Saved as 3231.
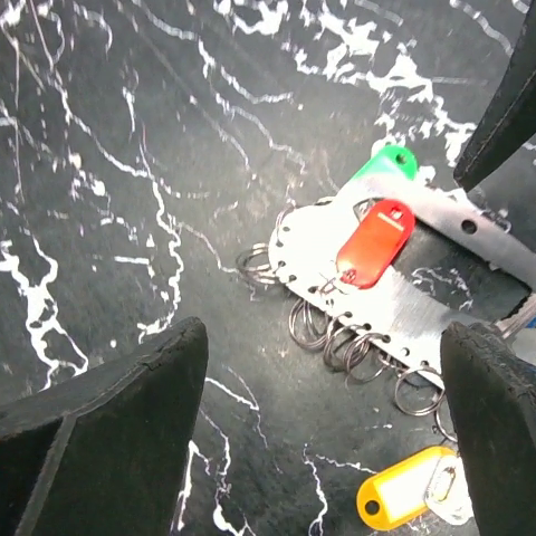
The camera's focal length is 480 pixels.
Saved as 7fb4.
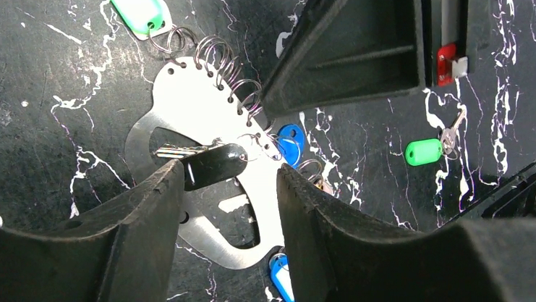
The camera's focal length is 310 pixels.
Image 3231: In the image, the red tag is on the right.
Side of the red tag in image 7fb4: right.
